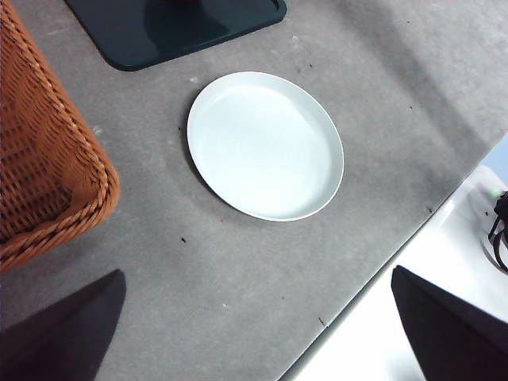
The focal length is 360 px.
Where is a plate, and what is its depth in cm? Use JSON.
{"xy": [262, 143], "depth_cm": 41.7}
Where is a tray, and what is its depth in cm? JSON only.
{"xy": [159, 32], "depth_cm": 42.1}
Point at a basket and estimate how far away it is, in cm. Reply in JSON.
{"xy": [40, 159], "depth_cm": 31.8}
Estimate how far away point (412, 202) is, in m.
0.471
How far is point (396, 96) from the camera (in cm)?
53.9
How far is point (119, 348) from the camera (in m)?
0.295
